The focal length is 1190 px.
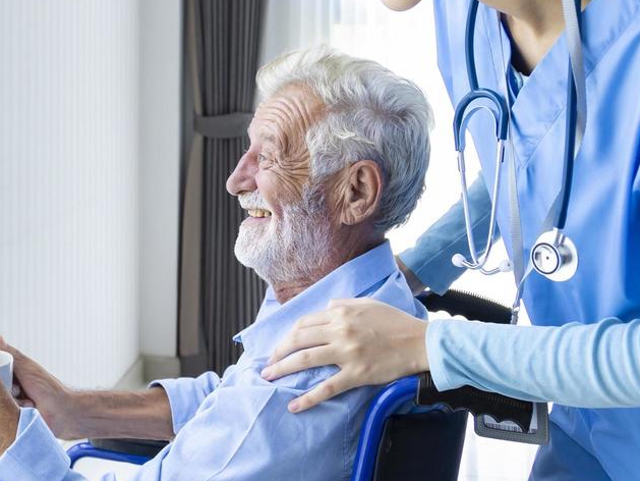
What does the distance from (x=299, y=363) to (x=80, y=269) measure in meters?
2.66

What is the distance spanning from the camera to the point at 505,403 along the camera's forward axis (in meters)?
1.18

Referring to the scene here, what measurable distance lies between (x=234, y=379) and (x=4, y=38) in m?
1.81

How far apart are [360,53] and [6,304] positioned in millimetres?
1984

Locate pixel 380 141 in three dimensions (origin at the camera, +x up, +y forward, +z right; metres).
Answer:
(0.12, 1.45, 0.07)

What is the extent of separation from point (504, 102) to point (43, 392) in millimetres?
700

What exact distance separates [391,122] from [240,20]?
312 cm

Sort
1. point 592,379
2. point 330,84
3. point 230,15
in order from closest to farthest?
point 592,379 → point 330,84 → point 230,15

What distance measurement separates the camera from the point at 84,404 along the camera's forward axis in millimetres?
1591

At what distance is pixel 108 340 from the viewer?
417cm

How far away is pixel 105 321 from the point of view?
13.5ft

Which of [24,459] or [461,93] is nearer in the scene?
[24,459]

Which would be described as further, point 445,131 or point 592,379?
point 445,131

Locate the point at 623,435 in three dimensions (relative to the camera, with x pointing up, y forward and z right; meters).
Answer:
(-0.21, 1.34, 0.32)

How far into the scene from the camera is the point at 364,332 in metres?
1.21

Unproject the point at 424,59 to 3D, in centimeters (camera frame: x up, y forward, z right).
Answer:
(68, 452, 39)

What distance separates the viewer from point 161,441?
158cm

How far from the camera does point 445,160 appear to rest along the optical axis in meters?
4.51

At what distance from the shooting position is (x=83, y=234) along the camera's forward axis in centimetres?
379

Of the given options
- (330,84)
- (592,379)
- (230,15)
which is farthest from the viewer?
(230,15)

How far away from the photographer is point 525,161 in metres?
1.39

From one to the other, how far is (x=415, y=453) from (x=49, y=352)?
2368 mm

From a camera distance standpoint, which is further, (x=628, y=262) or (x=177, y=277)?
(x=177, y=277)
